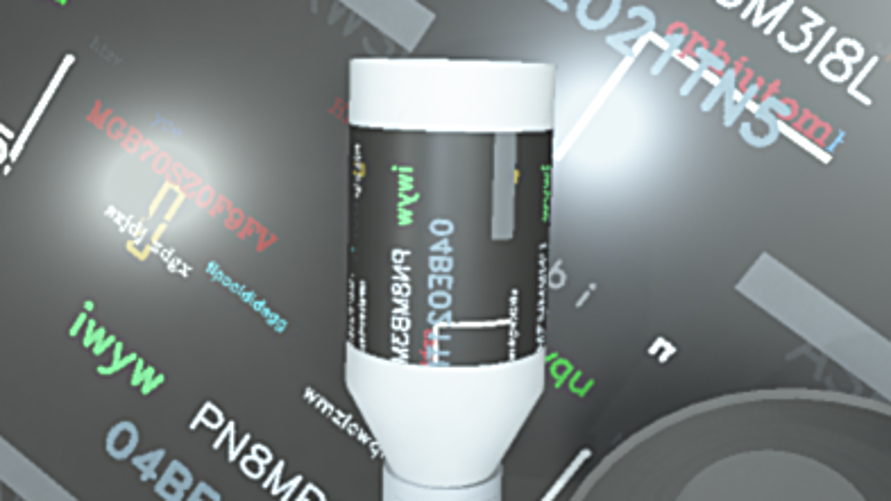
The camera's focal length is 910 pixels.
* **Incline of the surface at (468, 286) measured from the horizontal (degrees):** 22
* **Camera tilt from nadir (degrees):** 16
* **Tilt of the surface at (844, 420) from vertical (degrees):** 33
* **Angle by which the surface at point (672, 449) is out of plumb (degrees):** 36
